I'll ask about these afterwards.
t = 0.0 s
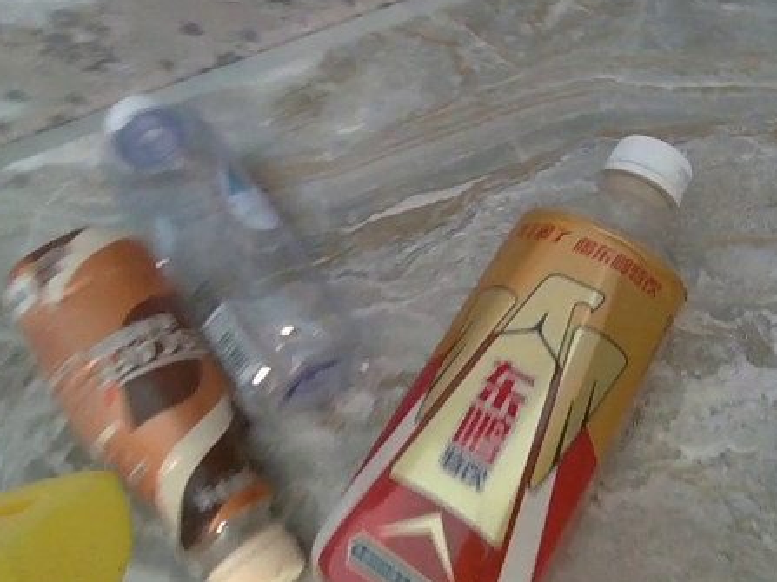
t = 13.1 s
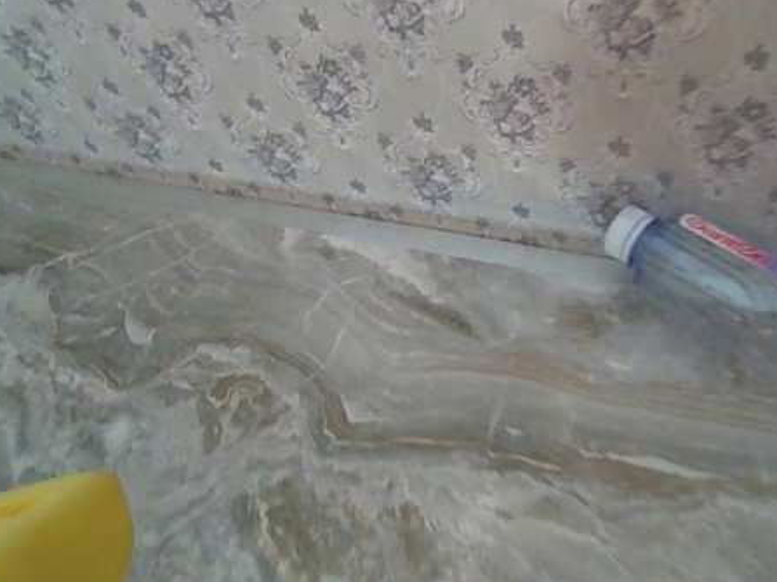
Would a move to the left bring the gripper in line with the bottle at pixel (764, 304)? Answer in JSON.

{"answer": false}

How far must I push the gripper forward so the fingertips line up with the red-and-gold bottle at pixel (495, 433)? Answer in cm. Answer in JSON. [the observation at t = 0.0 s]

{"answer_cm": 8.5}

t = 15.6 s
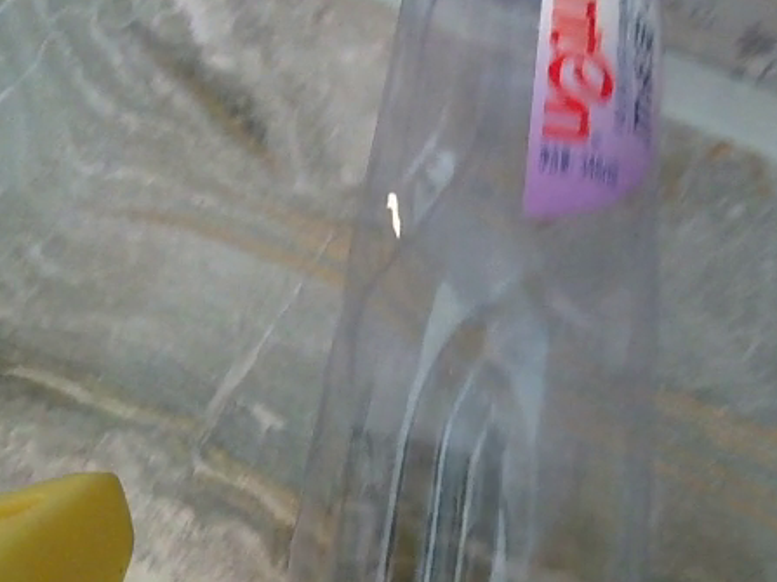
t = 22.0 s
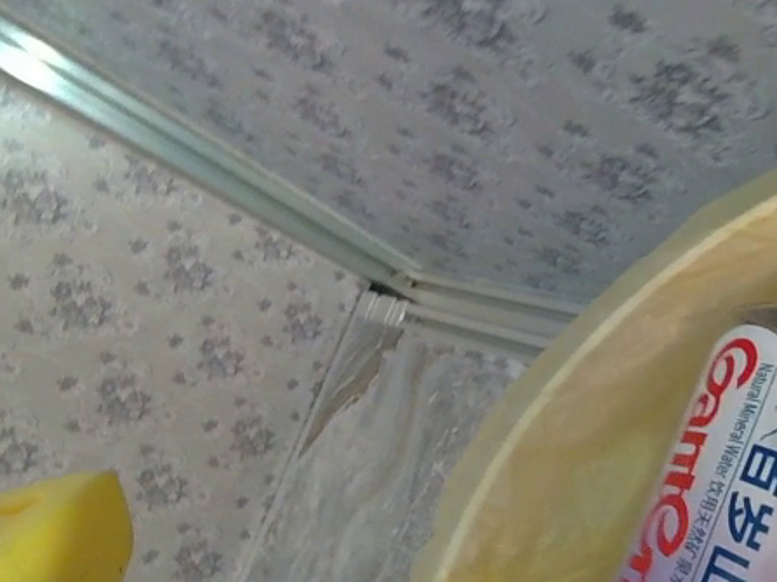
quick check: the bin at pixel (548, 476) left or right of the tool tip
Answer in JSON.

{"answer": "right"}

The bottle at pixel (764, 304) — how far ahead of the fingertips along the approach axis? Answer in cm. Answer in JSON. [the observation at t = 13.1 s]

{"answer_cm": 26.1}

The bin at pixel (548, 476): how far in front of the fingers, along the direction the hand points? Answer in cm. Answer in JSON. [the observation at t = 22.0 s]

{"answer_cm": 4.4}

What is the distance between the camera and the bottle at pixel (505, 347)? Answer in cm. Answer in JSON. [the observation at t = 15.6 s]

{"answer_cm": 14.9}

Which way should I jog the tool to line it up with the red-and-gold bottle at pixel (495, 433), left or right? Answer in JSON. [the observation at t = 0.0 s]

{"answer": "right"}

